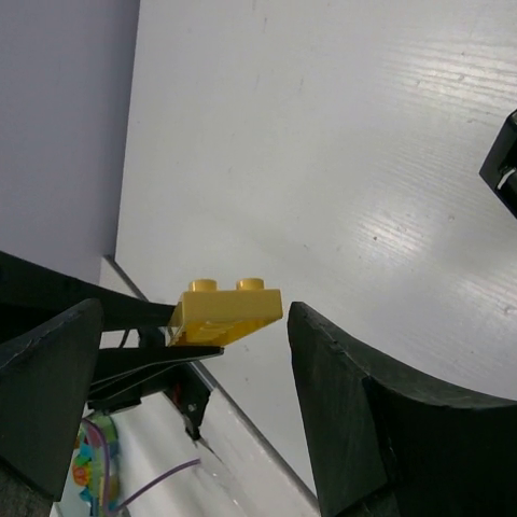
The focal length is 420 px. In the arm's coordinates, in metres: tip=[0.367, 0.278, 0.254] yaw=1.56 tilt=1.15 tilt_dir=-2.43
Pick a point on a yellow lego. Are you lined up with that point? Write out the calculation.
Yellow lego: pixel (211, 317)
Spot straight below the gripper: (491, 262)
Gap right in the picture ≈ 0.022 m (measured in the arm's xy plane; from this camera angle, the point appears left of the landing spot)
Gap up in the picture ≈ 0.003 m
Picture right, in the arm's axes = (cos(yaw), sin(yaw)) = (cos(1.56), sin(1.56)) = (0.011, 1.000)
Picture up, in the arm's axes = (-sin(yaw), cos(yaw)) = (-1.000, 0.011)
Move = gap right × picture right + gap up × picture up = 0.022 × (0.011, 1.000) + 0.003 × (-1.000, 0.011) = (-0.003, 0.022) m
Goal = tip + move = (0.367, 0.278) + (-0.003, 0.022) = (0.364, 0.300) m
Length of the move = √((-0.003)² + 0.022²) = 0.022 m
Lined up (within 0.02 m)? 0.022 ≥ 0.02, so no
